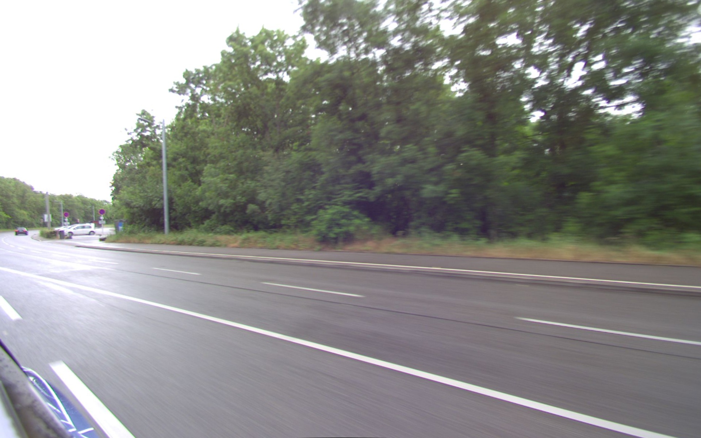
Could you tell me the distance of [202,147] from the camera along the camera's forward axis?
98.2 feet

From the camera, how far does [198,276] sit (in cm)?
1046

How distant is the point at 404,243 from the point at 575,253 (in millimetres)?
5570

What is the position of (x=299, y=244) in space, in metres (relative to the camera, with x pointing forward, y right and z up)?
(17.38, -2.19, -1.22)

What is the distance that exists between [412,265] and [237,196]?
48.0 ft

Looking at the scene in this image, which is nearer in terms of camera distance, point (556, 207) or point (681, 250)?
point (681, 250)

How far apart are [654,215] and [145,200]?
102ft

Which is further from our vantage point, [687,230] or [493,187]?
[493,187]

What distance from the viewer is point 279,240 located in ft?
61.3

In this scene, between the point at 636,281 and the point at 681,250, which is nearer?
the point at 636,281

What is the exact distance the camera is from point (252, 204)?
23.5 metres

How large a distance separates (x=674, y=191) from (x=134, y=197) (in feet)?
108

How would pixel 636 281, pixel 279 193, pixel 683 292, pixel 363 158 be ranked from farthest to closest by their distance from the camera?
pixel 279 193 > pixel 363 158 > pixel 636 281 > pixel 683 292

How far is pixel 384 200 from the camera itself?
18.1 meters

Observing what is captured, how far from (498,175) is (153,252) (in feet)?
60.3

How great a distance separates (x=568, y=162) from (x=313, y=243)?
434 inches

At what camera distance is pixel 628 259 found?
1003 cm

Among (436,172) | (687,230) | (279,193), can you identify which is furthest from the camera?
(279,193)

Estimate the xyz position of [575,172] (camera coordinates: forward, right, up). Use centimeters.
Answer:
(1395, 882, 167)

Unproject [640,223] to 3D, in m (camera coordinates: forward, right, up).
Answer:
(11.21, 9.10, -0.18)

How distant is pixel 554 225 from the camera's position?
45.1 ft

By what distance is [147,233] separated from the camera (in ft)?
91.0

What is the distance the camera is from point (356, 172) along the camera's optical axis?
1681 centimetres
